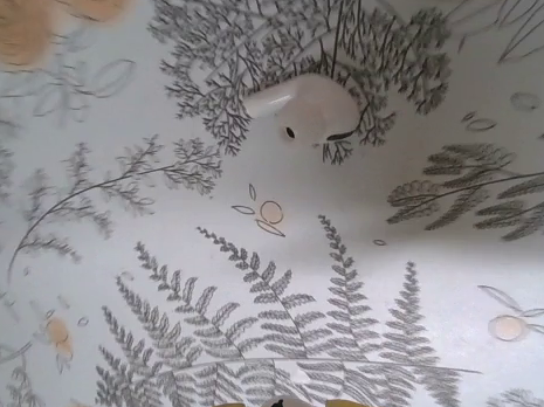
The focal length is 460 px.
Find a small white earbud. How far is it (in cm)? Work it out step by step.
Location: (316, 111)
Opposite edges: (290, 80), (315, 143)
Apparent size = sqrt((315 - 290)^2 + (143 - 80)^2) = 68 px
True size: about 1.8 cm
Distance = focal length * true size / apparent size = 460 * 1.8 / 68 = 12.2 cm
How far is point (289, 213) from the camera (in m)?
0.14
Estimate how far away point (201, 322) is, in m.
0.17
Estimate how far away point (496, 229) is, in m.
0.12
